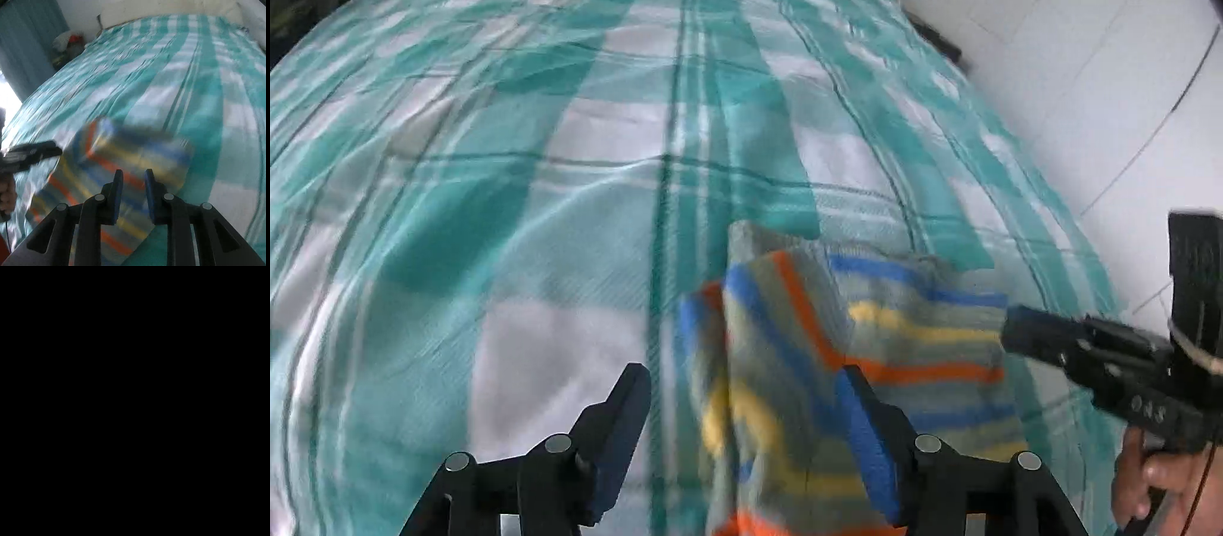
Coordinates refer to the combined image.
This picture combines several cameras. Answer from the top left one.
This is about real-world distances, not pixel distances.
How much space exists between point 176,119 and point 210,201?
0.14m

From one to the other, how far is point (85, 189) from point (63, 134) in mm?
162

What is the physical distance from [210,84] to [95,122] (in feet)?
0.90

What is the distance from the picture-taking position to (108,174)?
16.8cm

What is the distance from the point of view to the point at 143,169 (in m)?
0.16

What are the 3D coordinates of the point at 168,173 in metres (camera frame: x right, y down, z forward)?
(0.044, 0.049, 0.144)

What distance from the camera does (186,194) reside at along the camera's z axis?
0.397 ft

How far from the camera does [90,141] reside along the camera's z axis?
0.22 meters

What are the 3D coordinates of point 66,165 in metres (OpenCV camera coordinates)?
(-0.119, 0.057, 0.198)

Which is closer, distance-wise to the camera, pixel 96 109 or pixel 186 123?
pixel 186 123

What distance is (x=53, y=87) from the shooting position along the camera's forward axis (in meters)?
0.63

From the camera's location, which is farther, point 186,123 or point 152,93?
point 152,93

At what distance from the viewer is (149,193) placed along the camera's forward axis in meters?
0.08

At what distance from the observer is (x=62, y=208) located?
60 millimetres

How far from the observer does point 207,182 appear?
0.12 meters

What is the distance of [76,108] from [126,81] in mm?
162

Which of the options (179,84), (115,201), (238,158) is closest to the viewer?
(115,201)

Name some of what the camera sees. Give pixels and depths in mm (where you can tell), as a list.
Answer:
- bedspread [233, 102]: 188 mm
- garment [131, 155]: 177 mm
- teal curtain [24, 45]
